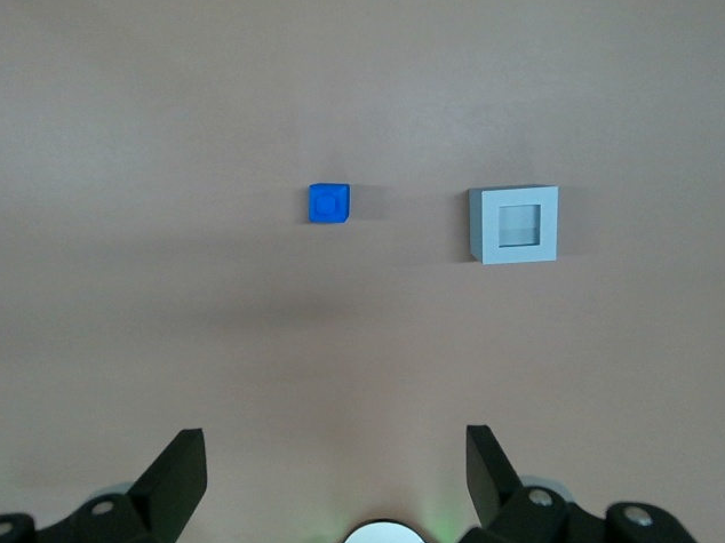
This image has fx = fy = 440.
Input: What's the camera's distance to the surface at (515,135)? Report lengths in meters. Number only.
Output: 0.583
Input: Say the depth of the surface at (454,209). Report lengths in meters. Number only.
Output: 0.608
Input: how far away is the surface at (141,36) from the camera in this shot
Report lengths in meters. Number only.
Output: 0.573
